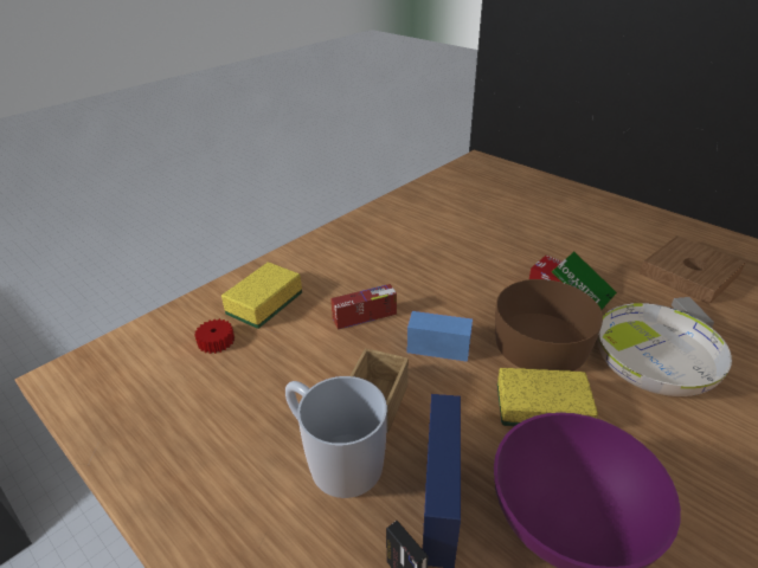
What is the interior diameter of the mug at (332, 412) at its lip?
74 mm
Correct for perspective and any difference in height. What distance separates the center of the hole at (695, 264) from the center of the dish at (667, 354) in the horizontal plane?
199 mm
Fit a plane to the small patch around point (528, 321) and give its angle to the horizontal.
0 deg
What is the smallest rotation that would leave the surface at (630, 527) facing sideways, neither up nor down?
48 deg
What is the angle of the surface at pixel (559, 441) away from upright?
29 deg
